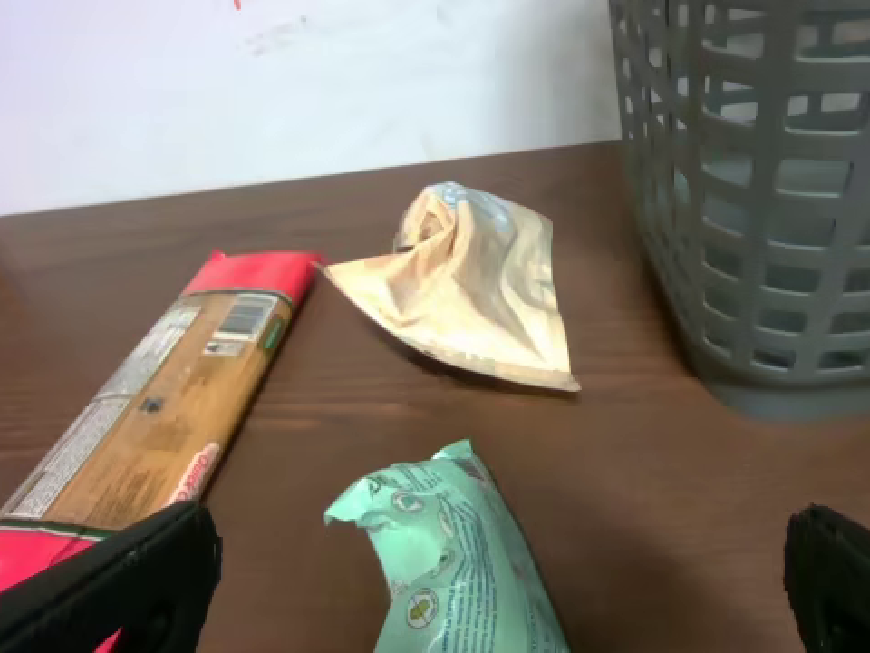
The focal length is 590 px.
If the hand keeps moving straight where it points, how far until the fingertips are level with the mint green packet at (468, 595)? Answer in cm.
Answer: 6.7
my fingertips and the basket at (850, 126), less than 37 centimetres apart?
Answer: yes
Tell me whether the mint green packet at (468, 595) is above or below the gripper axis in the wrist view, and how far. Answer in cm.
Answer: down by 9.6
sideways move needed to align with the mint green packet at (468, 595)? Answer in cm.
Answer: left by 1.0
